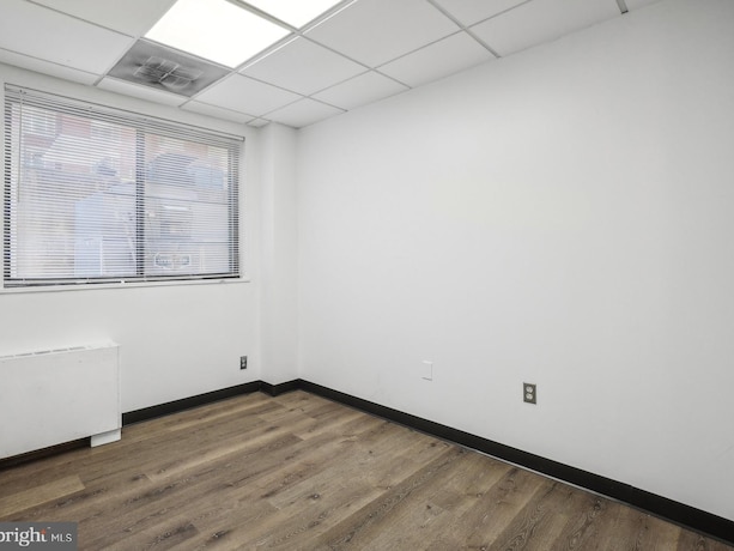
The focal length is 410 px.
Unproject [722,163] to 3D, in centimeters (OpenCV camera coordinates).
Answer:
(161, -51, 185)

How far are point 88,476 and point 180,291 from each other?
1.49 metres

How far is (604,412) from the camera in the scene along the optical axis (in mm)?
2202

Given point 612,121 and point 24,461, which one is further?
point 24,461

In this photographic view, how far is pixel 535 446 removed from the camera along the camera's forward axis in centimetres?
247

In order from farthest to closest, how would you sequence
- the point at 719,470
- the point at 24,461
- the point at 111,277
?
the point at 111,277
the point at 24,461
the point at 719,470

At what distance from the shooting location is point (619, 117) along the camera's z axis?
6.99 ft

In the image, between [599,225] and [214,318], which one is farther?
[214,318]

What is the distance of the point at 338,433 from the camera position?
308 cm

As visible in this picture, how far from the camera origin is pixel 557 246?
236 centimetres

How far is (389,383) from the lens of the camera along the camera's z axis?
3.31m

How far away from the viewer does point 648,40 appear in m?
2.03

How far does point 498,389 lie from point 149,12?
288 cm

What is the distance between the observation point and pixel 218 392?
12.4ft

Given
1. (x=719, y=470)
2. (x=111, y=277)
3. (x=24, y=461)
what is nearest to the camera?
(x=719, y=470)

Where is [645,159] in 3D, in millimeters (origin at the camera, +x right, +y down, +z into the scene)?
(1396, -578, 2050)

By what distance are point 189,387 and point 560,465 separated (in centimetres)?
292

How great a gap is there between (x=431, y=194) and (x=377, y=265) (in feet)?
2.43

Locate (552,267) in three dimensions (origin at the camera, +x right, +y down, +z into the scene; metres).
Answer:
(1.08, -0.04, 2.38)

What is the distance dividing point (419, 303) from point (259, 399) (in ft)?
6.02

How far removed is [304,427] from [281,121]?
2697mm

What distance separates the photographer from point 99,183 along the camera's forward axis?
3127 mm

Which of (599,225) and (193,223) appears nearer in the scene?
(599,225)
